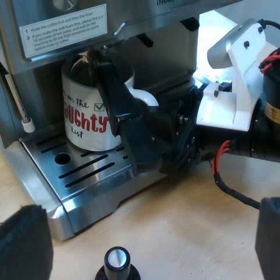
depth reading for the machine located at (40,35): 251 millimeters
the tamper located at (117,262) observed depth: 330 millimeters
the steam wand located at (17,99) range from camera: 391 millimeters
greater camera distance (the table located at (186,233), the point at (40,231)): the table located at (186,233)
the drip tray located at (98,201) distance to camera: 403 millimeters
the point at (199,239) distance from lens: 425 millimeters
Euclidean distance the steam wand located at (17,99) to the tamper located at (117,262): 205 millimeters
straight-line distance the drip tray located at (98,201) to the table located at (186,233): 116 millimeters
